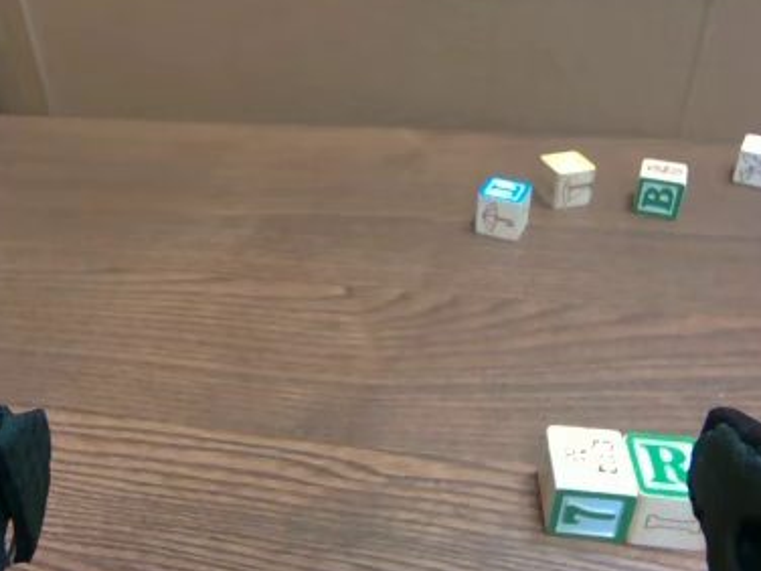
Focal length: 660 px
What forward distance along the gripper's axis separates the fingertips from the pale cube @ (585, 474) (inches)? 4.3 in
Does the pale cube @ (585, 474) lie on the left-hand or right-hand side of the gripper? Right
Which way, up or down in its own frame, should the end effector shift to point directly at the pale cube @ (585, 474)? Down
